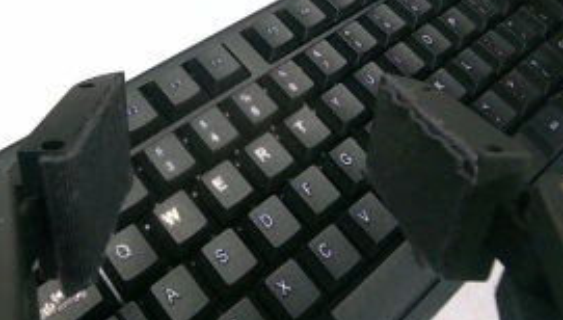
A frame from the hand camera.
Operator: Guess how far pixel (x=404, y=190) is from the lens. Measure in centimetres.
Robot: It's 10.1 cm away.
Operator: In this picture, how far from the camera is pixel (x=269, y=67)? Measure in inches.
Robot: The depth is 6.9 in.
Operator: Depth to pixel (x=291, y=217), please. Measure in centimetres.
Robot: I'd say 14.8 cm.
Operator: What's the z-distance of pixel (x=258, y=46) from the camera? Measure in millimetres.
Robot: Roughly 180 mm.
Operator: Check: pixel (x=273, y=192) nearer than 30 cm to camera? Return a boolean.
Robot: true
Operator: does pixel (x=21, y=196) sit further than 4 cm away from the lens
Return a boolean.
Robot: true
